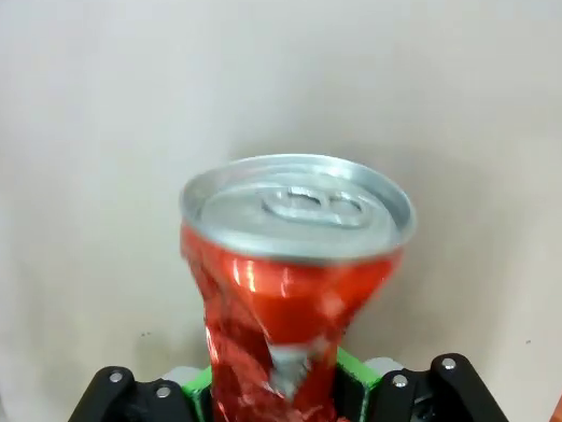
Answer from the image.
The spot at 342,281 has a depth from the camera of 9 cm.
Measured in 3D, the distance from the spot at 342,281 to the spot at 496,157 is 10 cm.
As far as I can tell, the spot at 236,43 is 13 cm from the camera.
The spot at 439,224 is at a depth of 15 cm.
